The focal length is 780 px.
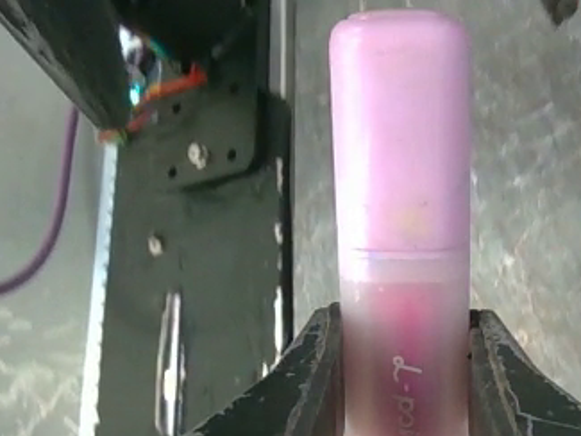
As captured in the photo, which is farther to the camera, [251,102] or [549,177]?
[251,102]

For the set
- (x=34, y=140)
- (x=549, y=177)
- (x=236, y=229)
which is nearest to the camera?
(x=549, y=177)

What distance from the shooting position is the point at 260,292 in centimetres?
38.6

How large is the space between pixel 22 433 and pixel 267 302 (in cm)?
16.8

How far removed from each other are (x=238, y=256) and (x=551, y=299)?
165 mm

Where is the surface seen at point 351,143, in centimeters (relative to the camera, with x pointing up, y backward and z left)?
(1.2, -13.0, -1.1)

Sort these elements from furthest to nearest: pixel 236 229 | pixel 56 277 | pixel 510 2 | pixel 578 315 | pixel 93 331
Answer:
pixel 56 277, pixel 93 331, pixel 236 229, pixel 510 2, pixel 578 315

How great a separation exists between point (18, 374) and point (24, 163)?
0.138 metres

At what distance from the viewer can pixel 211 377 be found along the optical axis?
1.272 ft

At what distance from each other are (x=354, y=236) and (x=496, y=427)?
0.169 feet

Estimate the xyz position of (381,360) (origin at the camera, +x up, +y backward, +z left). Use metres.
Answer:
(-0.025, -0.135, -0.016)

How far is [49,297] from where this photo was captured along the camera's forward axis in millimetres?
471

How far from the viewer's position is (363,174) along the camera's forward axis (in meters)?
0.129

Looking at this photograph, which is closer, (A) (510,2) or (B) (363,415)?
(B) (363,415)

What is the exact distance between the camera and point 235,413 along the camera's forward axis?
95 mm

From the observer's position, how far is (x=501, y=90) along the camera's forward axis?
0.345m

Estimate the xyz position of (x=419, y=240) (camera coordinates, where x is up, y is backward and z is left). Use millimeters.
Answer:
(-4, -129, -22)

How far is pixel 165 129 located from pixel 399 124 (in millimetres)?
333

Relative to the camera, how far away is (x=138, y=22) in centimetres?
40.2

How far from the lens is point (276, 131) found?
412mm

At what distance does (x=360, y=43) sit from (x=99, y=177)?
37.5cm

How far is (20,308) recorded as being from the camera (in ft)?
1.581

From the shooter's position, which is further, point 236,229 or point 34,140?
point 34,140
